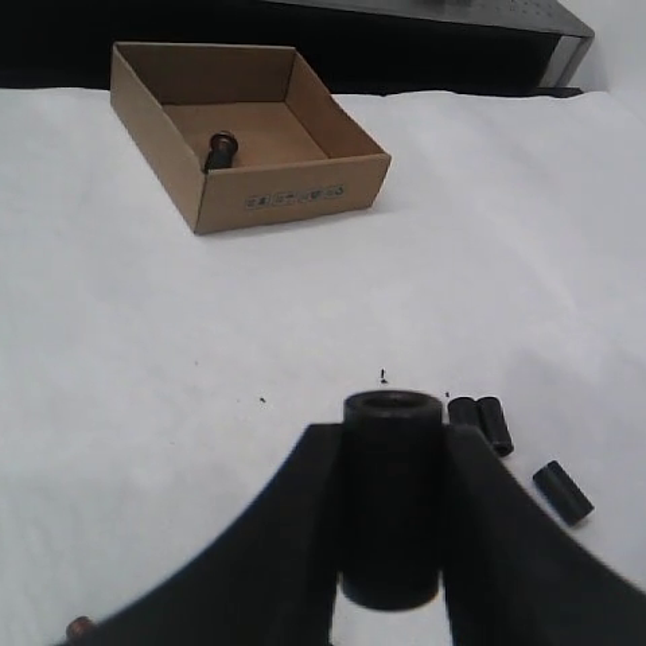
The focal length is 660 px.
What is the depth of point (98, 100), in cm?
49.1
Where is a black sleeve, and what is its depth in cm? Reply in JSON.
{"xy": [390, 459], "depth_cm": 10.5}
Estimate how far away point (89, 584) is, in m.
0.269
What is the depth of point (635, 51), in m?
0.833
